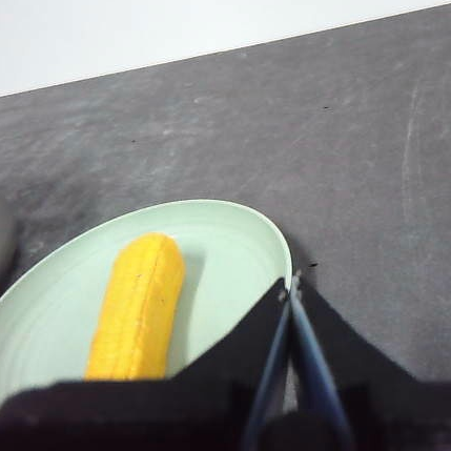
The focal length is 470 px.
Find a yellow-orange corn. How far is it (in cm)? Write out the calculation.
Pixel: (139, 309)
Opposite edges: (103, 301), (174, 316)
Span in pixels = sqrt((174 - 103)**2 + (316 - 301)**2) = 73 px
Physical span ~ 4.1 cm
Depth = focal length * physical span / span in pixels = 470 * 4.1 / 73 = 26.4 cm
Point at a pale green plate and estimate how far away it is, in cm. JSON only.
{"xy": [31, 335], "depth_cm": 30.7}
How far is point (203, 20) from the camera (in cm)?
75.1
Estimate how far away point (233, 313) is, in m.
0.288
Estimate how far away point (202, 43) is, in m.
0.772
